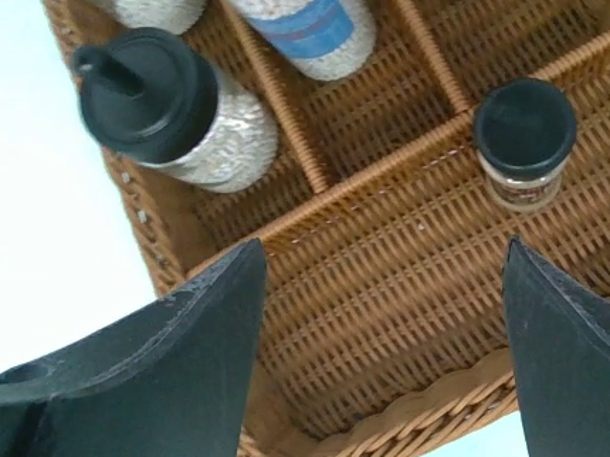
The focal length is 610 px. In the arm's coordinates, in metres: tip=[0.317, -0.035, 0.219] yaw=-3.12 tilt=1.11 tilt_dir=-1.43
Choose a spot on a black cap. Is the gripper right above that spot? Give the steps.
Black cap: at (522, 117)
Spot straight below the gripper: (470, 290)
Error right in the image ~ 0.034 m
Error up in the image ~ 0.064 m
Image right, in the arm's axes = (cos(yaw), sin(yaw)) = (cos(-3.12), sin(-3.12)) = (-1.000, -0.022)
Image up, in the arm's axes = (-sin(yaw), cos(yaw)) = (0.022, -1.000)
Move = error right * image right + error up * image up = 0.034 * (-1.000, -0.022) + 0.064 * (0.022, -1.000) = (-0.033, -0.065) m
Target = tip + move = (0.317, -0.035) + (-0.033, -0.065) = (0.284, -0.100) m
Length of the move = sqrt((-0.033)**2 + (-0.065)**2) = 0.073 m
Lined up (within 0.02 m)? 0.073 >= 0.02, so no
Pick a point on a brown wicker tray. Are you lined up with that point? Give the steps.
Brown wicker tray: at (380, 227)
Spot straight below the gripper: (470, 290)
Error right in the image ~ -0.051 m
Error up in the image ~ 0.037 m
Image right, in the arm's axes = (cos(yaw), sin(yaw)) = (cos(-3.12), sin(-3.12)) = (-1.000, -0.022)
Image up, in the arm's axes = (-sin(yaw), cos(yaw)) = (0.022, -1.000)
Move = error right * image right + error up * image up = -0.051 * (-1.000, -0.022) + 0.037 * (0.022, -1.000) = (0.052, -0.036) m
Target = tip + move = (0.317, -0.035) + (0.052, -0.036) = (0.369, -0.071) m
Length of the move = sqrt(0.052**2 + (-0.036)**2) = 0.063 m
Lined up (within 0.02 m)? 0.063 >= 0.02, so no
